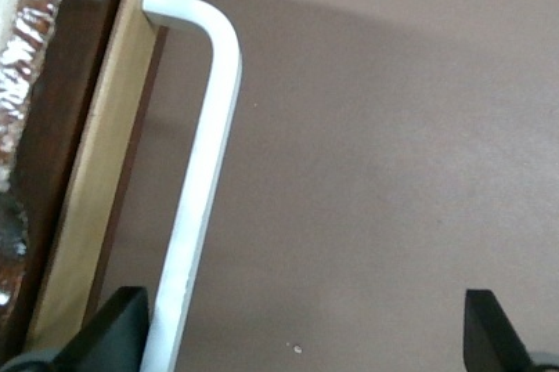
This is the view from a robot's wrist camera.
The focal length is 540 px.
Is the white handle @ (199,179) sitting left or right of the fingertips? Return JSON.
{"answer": "left"}
